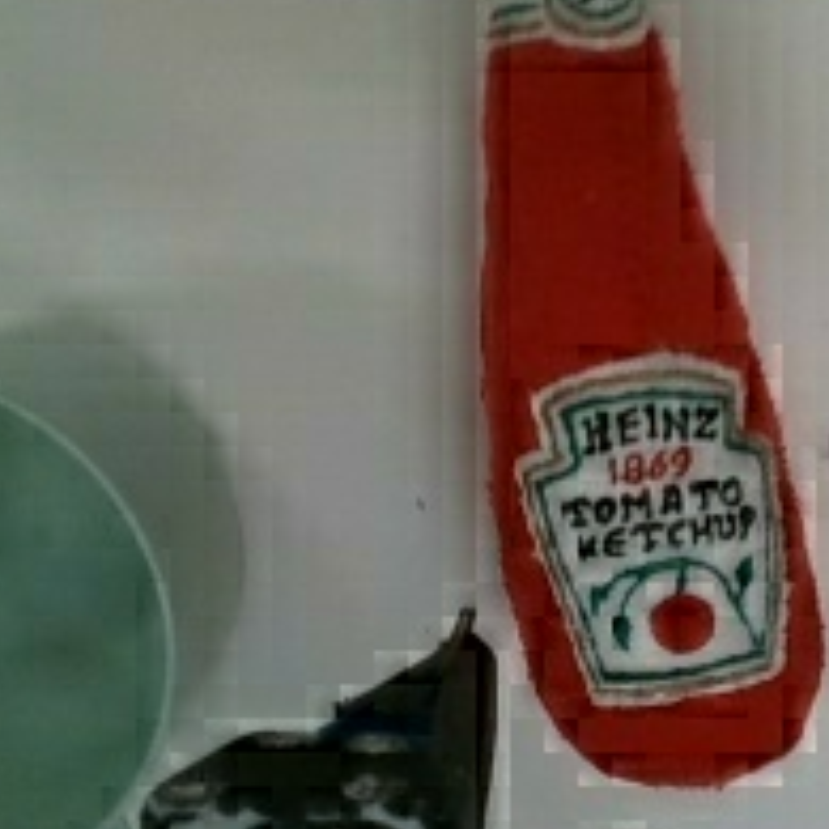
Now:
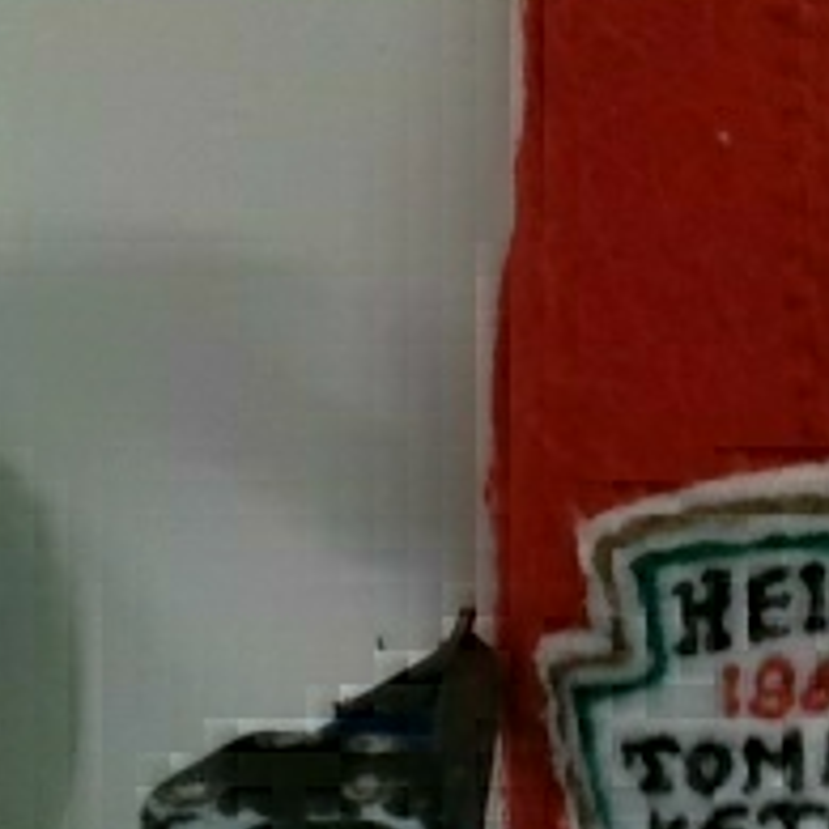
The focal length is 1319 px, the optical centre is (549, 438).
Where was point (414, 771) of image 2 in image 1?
on the gripper
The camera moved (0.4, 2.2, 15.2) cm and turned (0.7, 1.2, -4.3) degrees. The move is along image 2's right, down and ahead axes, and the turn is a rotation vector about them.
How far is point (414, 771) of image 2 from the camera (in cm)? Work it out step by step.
In image 1: it moves with the camera, so can't triangulate
Estimated depth ~ 11.9 cm
